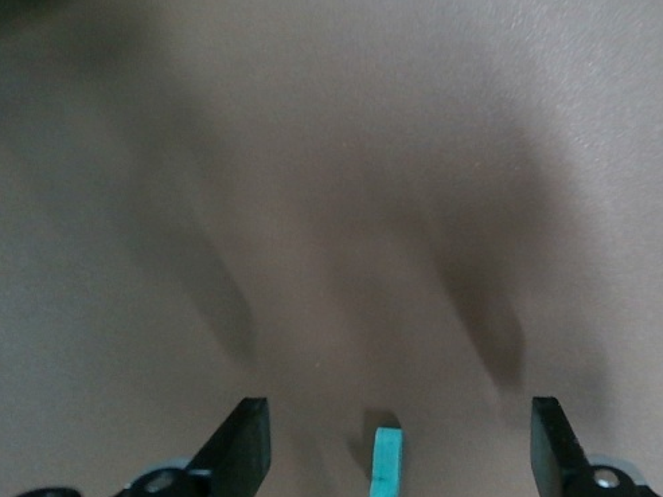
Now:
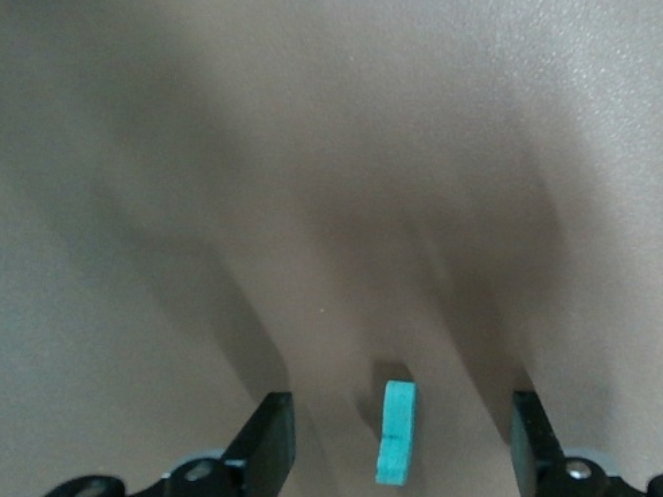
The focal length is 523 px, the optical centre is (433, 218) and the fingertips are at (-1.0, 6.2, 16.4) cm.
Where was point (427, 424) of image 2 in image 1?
[413, 465]
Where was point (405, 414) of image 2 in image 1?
[393, 459]
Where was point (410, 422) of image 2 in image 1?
[398, 467]
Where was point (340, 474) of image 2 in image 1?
out of view
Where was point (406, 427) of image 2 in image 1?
[394, 471]
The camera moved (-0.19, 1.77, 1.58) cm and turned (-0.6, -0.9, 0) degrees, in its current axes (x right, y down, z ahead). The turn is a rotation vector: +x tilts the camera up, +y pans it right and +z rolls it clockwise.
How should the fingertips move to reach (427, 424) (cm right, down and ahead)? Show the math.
Same point in image 1: (413, 465)
Lens distortion: small
With the camera's turn undone = (413, 465) rotated by (0.6, 0.9, 0) degrees = (421, 458)
Disparity in y = 458 - 424 = 34 px
Pixels from centre = 458 - 218 = 240 px
Depth = (focal length * move down - pixels from centre * move ahead) / disparity = (523 * 1.77 - 240 * 1.58) / 34 = (925.71 - 379.2) / 34 = 546.51 / 34 = 16.1 cm
Right of the camera = (x - centre x) * depth / focal length = (427 - 433) * 16.1 / 523 = -0.2 cm
Down from the camera = (y - centre y) * depth / focal length = (424 - 218) * 16.1 / 523 = 6.3 cm
Offset = (right, down, depth) - fingertips = (-0.2, 6.3, 16.1) - (-1.0, 6.2, 16.4) = (0.8, 0.1, -0.3) cm
Between the fingers? yes
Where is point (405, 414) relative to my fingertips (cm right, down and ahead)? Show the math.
Same point in image 1: (393, 459)
Lens distortion: small
With the camera's turn undone = (393, 459) rotated by (0.6, 0.9, 0) degrees = (401, 452)
Disparity in y = 452 - 414 = 38 px
Pixels from centre = 452 - 218 = 234 px
Depth = (focal length * move down - pixels from centre * move ahead) / disparity = (523 * 1.77 - 234 * 1.58) / 38 = (925.71 - 369.72) / 38 = 555.99 / 38 = 14.6 cm
Right of the camera = (x - centre x) * depth / focal length = (405 - 433) * 14.6 / 523 = -0.8 cm
Down from the camera = (y - centre y) * depth / focal length = (414 - 218) * 14.6 / 523 = 5.5 cm
Offset = (right, down, depth) - fingertips = (-0.8, 5.5, 14.6) - (-1.0, 6.2, 16.4) = (0.2, -0.7, -1.8) cm
Between the fingers? yes
